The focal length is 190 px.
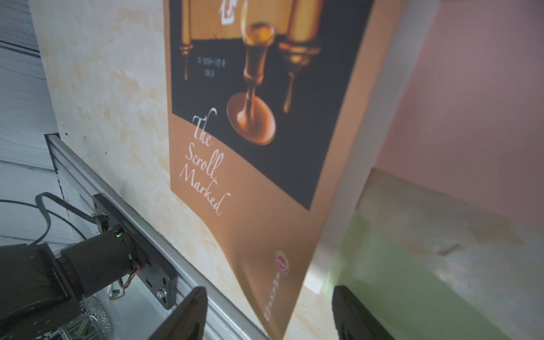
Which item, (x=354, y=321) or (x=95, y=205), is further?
(x=95, y=205)

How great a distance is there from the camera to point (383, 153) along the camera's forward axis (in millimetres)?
85

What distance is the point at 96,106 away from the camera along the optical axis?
9.07 inches

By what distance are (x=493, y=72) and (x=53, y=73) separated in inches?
17.77

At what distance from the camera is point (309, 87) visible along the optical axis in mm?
67

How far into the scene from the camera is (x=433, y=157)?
7.7 cm

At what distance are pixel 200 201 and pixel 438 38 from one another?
0.146 metres

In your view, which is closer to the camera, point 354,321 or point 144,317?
point 354,321

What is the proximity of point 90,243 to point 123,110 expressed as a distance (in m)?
0.156

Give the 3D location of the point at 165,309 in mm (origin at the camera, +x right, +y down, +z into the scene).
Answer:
(-143, 169, 262)

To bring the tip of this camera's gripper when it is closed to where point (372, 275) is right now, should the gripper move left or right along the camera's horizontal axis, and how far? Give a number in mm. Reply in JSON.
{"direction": "right", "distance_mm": 51}

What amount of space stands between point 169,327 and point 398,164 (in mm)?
107

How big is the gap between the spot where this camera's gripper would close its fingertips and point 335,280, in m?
0.042

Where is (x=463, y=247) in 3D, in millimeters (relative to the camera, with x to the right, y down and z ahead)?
(81, 27, 79)

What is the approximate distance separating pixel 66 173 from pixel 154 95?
343mm

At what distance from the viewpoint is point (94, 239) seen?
23.5 centimetres

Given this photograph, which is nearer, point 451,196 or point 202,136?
point 451,196

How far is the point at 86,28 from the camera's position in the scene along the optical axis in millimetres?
194

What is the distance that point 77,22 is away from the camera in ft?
0.660

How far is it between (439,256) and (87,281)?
1.033ft

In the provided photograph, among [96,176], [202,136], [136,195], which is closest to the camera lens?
[202,136]

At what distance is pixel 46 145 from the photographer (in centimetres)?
36.3

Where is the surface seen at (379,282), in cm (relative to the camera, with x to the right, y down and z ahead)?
(5.9, 5.2, 10.2)

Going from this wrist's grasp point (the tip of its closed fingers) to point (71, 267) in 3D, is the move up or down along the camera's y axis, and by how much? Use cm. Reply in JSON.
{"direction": "down", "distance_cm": 4.0}

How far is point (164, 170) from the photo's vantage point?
0.188 meters

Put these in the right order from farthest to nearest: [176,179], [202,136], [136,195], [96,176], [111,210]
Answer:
[96,176] → [111,210] → [136,195] → [176,179] → [202,136]

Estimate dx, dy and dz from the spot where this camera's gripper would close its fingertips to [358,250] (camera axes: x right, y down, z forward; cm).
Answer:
(4.3, -1.4, 0.9)
